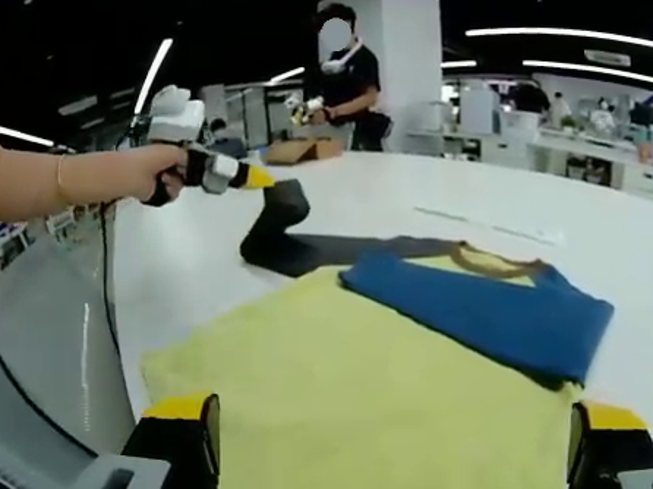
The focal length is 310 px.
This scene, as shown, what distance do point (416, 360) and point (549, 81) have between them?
661.8 cm

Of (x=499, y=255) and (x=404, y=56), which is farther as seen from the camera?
(x=404, y=56)

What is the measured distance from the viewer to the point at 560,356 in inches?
7.59

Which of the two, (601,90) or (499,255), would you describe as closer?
(499,255)

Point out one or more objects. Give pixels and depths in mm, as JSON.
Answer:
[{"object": "yellow T-shirt", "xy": [374, 409], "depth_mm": 204}, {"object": "dark grey sleeve", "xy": [300, 248], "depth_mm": 489}]

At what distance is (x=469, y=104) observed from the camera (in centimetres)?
221.3

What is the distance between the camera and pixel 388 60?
265.9 cm

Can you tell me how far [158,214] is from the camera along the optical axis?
0.909 m

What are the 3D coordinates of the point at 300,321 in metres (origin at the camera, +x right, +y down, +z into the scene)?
(-0.028, 0.079, 0.317)

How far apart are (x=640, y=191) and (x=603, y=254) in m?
1.937

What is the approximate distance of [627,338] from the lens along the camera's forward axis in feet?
0.597

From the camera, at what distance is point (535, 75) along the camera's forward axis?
14.395ft

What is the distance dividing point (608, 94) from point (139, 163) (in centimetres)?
660.8

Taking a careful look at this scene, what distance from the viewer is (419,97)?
297.5 cm

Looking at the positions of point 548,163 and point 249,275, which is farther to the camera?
point 548,163

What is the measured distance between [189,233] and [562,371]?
706 millimetres

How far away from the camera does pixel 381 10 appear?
2465mm

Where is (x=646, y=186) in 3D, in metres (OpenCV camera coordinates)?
(2.070, -0.436, 1.204)
